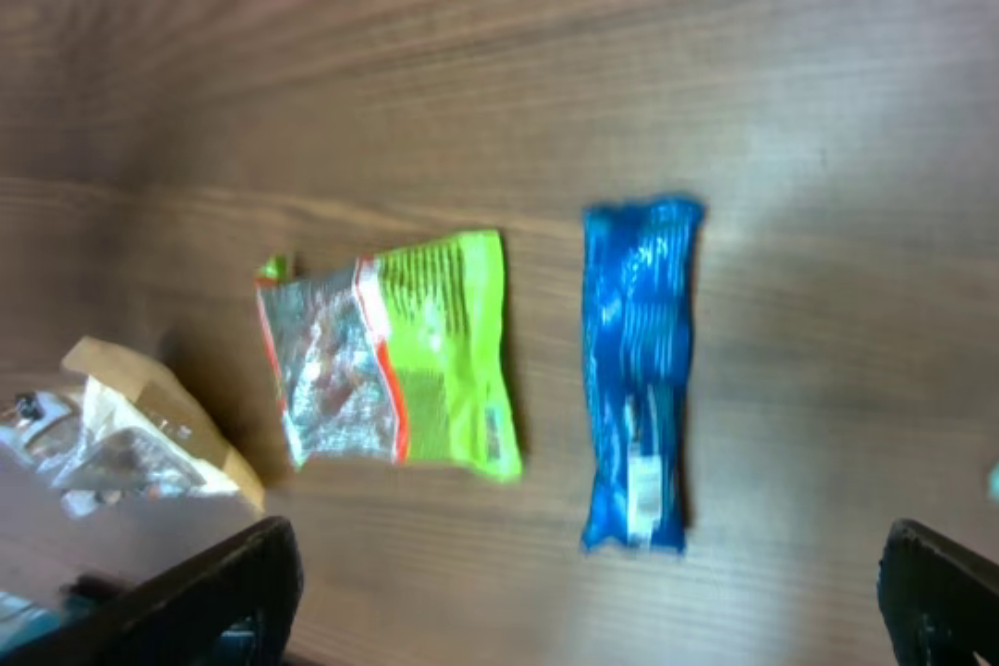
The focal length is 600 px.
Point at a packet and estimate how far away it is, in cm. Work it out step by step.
Position in the image: (639, 234)
Endpoints: (634, 546), (644, 202)
Size in pixels = √((644 − 634)² + (546 − 202)²) = 344 px
Real size ≈ 18.0 cm
Distance from the camera = focal length × real size ÷ size in pixels = 600 × 18.0 ÷ 344 = 31.4 cm
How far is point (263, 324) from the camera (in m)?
0.38
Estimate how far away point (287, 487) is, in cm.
44.7
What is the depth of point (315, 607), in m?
0.47
